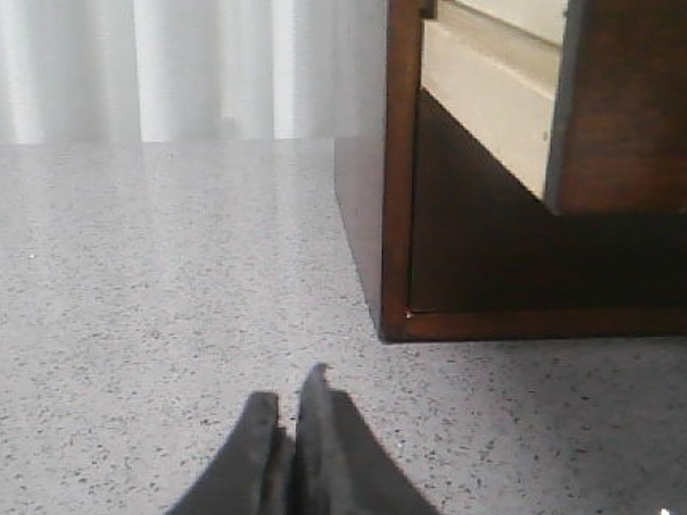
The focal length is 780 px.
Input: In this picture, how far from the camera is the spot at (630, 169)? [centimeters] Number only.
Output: 17.5
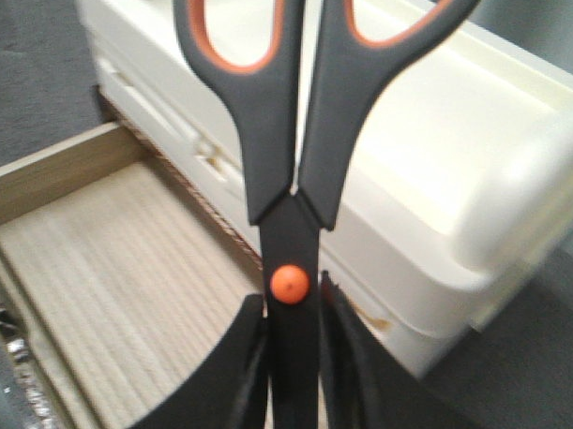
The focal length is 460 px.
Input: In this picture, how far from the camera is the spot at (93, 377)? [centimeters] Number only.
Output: 32.1
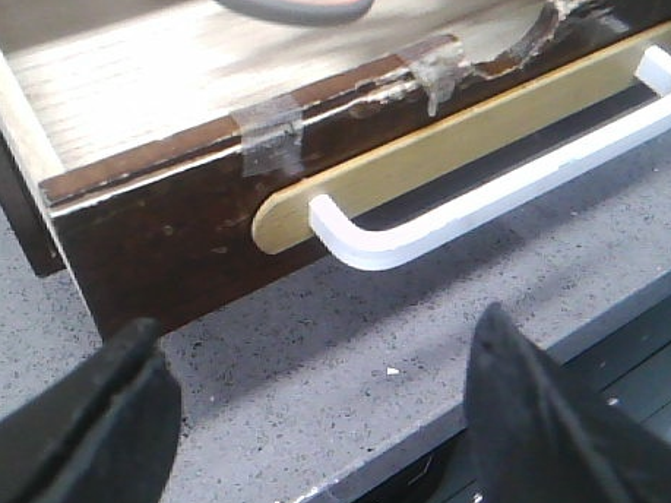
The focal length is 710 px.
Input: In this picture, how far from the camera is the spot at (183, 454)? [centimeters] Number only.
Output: 33.5
